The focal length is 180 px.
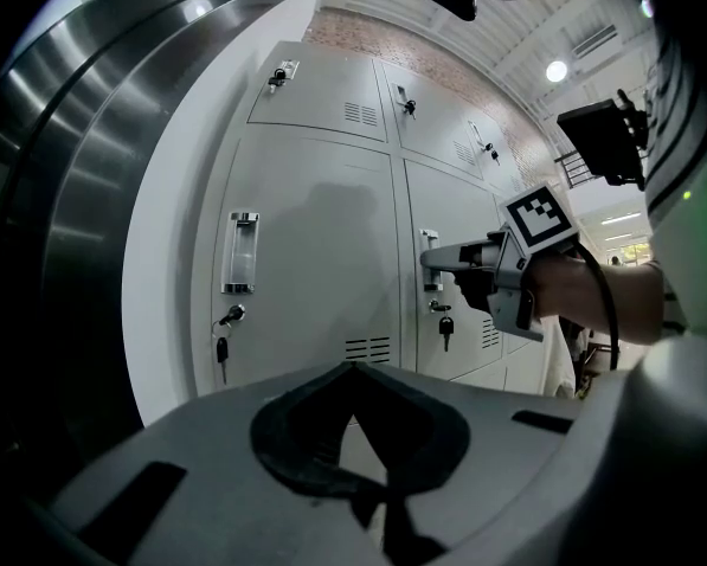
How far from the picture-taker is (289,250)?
0.721 feet

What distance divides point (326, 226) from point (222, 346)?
19.4 centimetres

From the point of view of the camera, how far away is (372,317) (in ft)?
0.808

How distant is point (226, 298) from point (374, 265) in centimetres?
20.1

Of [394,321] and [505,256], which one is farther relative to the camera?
[394,321]

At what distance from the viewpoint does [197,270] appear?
18.1 cm

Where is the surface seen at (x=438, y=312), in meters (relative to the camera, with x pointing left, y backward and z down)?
(-0.143, -0.283, 0.049)

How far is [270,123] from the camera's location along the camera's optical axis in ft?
0.723

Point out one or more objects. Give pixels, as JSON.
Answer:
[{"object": "curved steel column", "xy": [66, 218]}]

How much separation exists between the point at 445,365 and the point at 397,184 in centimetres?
32.8

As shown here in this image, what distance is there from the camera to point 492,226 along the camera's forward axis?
13.97 inches

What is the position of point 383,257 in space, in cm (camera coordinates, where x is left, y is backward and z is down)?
(-4.4, -25.9, -3.8)

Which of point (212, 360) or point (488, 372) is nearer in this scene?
point (212, 360)

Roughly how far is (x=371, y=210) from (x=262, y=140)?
208mm

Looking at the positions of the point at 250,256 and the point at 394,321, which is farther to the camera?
the point at 394,321

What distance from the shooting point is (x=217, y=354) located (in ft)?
0.506

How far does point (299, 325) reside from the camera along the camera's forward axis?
0.216 meters

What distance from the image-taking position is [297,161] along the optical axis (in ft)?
0.756
